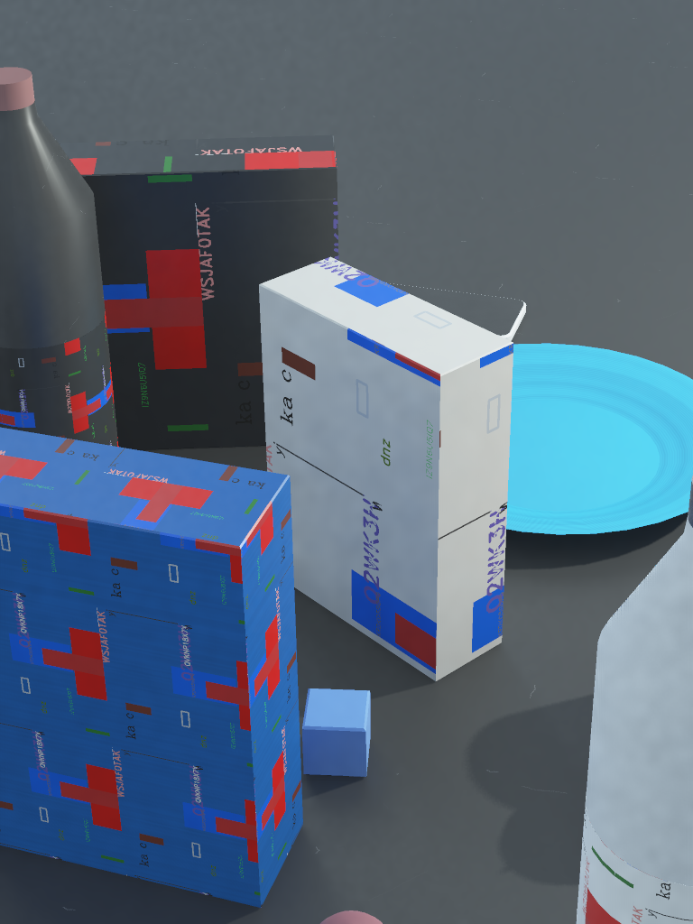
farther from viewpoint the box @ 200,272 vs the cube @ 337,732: the box
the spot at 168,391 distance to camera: 48.3 in
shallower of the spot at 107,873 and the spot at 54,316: the spot at 107,873
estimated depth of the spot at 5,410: 42.6 in
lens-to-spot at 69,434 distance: 43.0 in
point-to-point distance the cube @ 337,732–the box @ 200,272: 14.9 in
